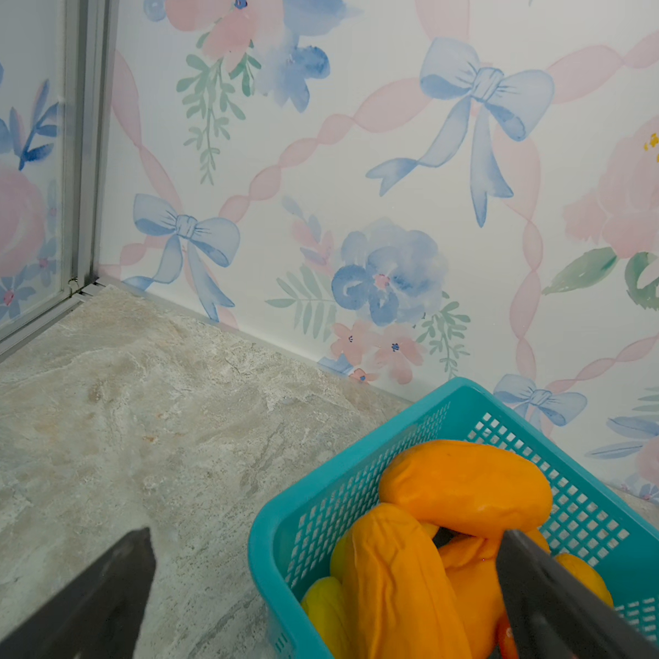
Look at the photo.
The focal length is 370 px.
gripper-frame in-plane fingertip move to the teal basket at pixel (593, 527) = 0.28 m right and 0.25 m down.
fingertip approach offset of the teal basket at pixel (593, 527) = 0.19 m.
